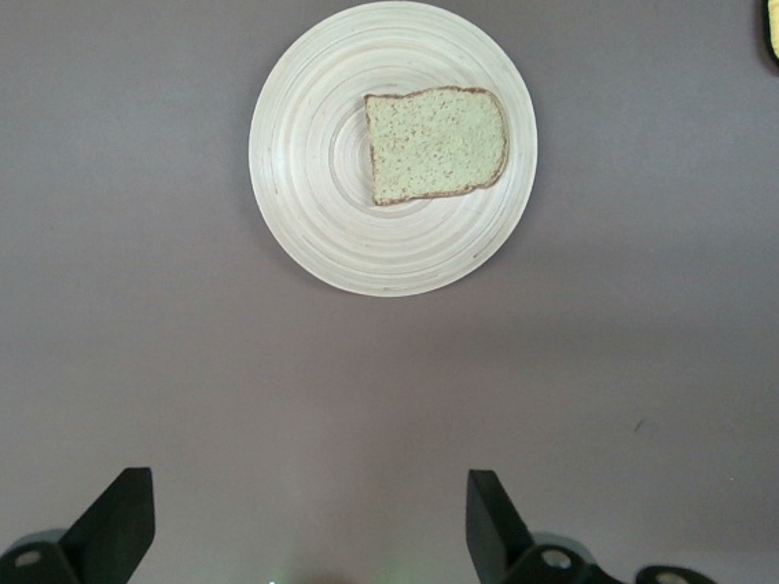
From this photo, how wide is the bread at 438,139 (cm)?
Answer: Roughly 14.1 centimetres.
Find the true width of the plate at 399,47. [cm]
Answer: Roughly 29.9 centimetres.
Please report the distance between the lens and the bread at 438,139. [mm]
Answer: Roughly 556 millimetres.
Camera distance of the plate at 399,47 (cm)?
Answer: Roughly 54.9 centimetres.
